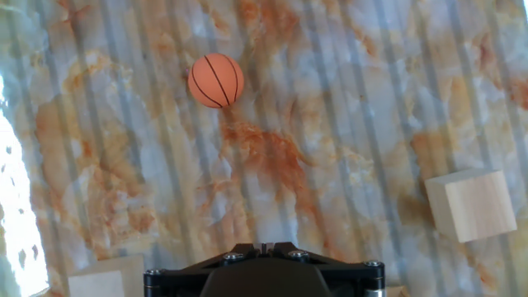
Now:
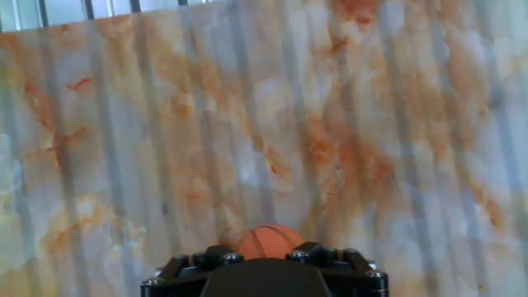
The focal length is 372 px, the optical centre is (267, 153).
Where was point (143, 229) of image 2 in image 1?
[131, 70]
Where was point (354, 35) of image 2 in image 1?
out of view
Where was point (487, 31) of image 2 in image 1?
out of view
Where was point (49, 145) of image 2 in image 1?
[66, 18]
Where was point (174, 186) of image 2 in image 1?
[150, 40]
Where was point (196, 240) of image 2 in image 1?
[167, 77]
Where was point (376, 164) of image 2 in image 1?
[287, 17]
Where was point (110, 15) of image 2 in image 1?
out of view
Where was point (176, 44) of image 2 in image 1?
out of view
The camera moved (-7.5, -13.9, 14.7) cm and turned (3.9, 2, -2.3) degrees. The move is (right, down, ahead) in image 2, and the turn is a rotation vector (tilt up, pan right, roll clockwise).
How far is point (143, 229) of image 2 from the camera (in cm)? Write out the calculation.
Match in image 1: (131, 70)
Lens distortion: small
With the camera's turn undone = (131, 70) rotated by (-3.9, -2, 2.3) degrees = (121, 90)
Shift in y = 90 - 229 = -139 px
Pixels from centre = 90 - 153 = -63 px
Depth = (focal length * move down - pixels from centre * move ahead) / shift = (372 * (-13.9) - (-63) * 14.7) / (-139) = (-5170.8 - (-926.1)) / (-139) = -4244.7 / (-139) = 30.5 cm
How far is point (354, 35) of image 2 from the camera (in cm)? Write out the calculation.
Match in image 1: out of view, so can't triangulate
Depth: about 30.7 cm
